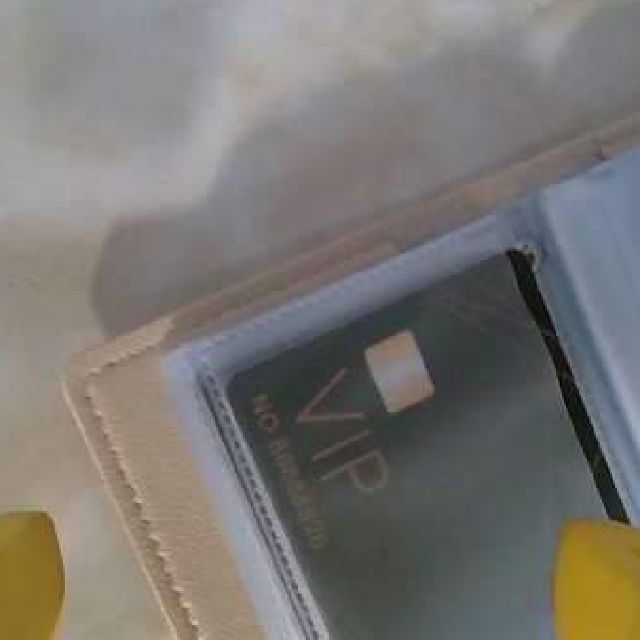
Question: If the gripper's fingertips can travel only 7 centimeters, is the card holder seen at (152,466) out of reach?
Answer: No.

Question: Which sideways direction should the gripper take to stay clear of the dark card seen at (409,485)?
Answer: Left.

